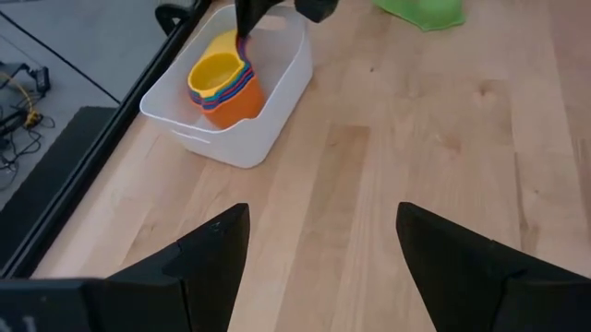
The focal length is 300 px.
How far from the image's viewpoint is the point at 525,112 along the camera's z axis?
0.305m

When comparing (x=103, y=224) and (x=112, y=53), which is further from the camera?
(x=112, y=53)

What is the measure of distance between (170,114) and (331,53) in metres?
0.232

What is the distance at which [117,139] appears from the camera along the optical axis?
16.71 inches

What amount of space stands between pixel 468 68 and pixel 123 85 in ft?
7.124

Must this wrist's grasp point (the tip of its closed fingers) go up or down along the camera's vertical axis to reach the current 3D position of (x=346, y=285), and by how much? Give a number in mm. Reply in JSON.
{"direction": "down", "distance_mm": 82}

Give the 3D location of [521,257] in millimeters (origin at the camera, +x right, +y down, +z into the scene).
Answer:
(49, 20, 65)

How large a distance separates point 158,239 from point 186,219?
3.7 cm

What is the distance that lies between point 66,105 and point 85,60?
0.487 metres

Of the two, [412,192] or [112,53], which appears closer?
[412,192]

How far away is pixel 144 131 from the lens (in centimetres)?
42.6

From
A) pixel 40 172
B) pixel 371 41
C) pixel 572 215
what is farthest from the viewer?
pixel 40 172

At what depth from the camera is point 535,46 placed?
13.62 inches

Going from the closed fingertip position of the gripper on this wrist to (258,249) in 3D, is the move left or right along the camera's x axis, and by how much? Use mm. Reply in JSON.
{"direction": "left", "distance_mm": 49}

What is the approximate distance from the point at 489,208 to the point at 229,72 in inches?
12.21

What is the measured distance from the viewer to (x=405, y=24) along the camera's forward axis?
0.416 m

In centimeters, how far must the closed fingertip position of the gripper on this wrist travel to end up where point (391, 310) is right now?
17.5

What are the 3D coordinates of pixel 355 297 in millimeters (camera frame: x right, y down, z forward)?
(48, 109, 252)

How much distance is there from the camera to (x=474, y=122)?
1.026 ft

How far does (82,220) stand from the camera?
366 mm

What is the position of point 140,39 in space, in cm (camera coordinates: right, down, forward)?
(-119.3, -98.7, 225.1)

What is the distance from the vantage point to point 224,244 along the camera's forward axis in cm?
7.9

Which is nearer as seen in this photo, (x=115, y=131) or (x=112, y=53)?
(x=115, y=131)

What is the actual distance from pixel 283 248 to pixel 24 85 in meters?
2.899

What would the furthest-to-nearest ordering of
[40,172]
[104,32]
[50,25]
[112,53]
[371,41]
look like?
[50,25] → [104,32] → [112,53] → [40,172] → [371,41]

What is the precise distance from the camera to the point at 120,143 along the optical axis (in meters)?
0.425

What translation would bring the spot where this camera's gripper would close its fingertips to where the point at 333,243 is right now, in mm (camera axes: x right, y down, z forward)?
(23, 50, 171)
